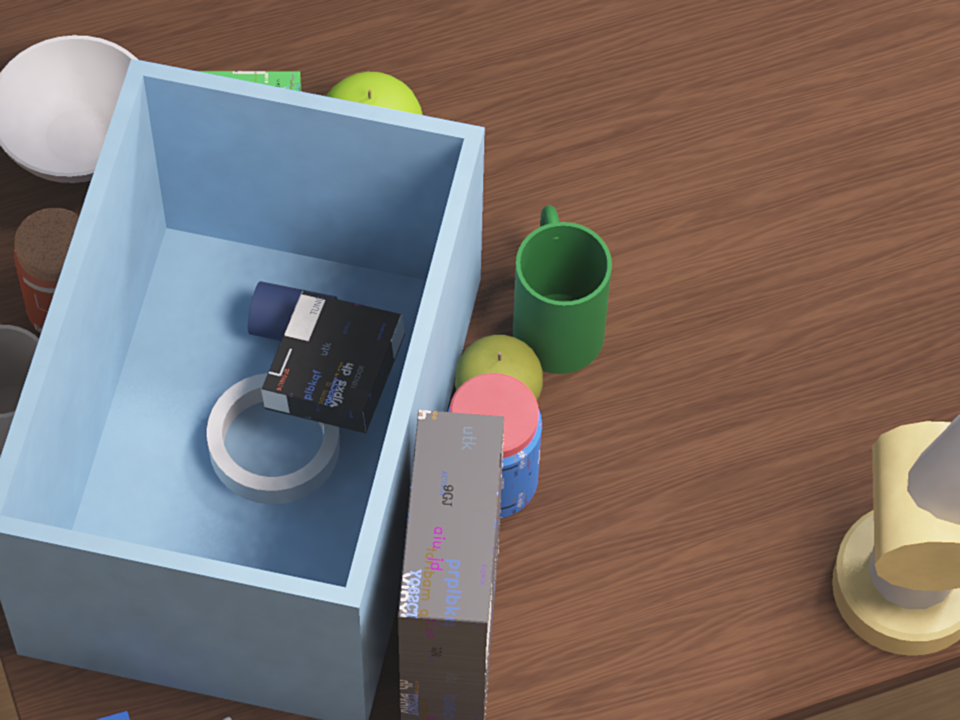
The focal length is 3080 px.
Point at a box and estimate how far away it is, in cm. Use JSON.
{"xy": [333, 362], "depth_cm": 226.1}
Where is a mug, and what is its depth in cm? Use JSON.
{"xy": [562, 277], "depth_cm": 235.3}
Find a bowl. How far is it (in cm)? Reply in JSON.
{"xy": [61, 105], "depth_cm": 245.0}
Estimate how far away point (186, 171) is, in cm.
231.6
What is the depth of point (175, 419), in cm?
232.3
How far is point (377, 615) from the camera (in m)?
2.14
